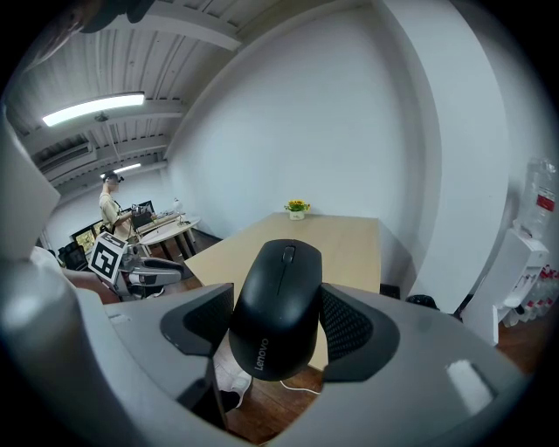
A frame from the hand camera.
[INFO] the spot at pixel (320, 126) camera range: 87.2 cm
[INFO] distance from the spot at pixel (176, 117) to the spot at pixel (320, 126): 279.5 cm
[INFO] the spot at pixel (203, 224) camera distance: 276.3 cm
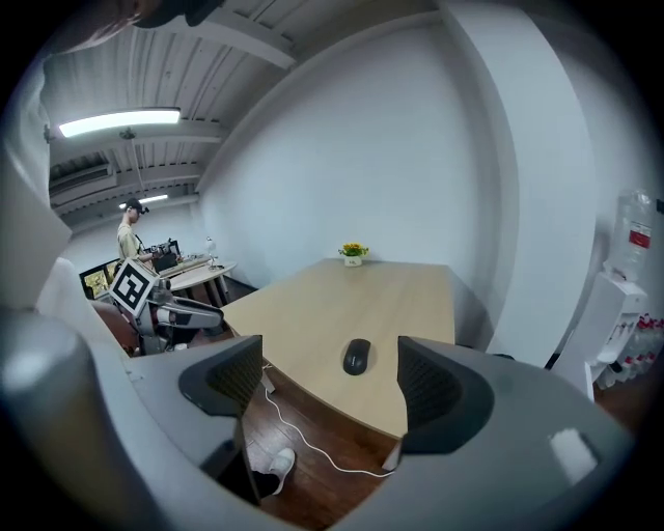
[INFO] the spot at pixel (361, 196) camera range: 110.6 cm
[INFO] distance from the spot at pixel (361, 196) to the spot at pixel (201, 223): 481.0 cm
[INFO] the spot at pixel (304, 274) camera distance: 111.9 cm
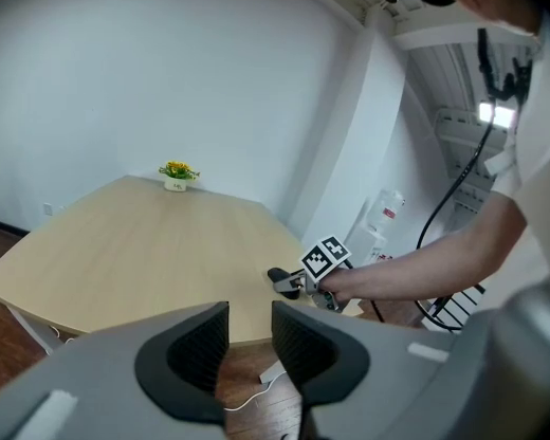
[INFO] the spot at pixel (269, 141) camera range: 109.4 cm
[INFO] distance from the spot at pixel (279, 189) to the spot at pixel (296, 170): 21.1 cm
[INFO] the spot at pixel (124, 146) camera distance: 67.7 cm
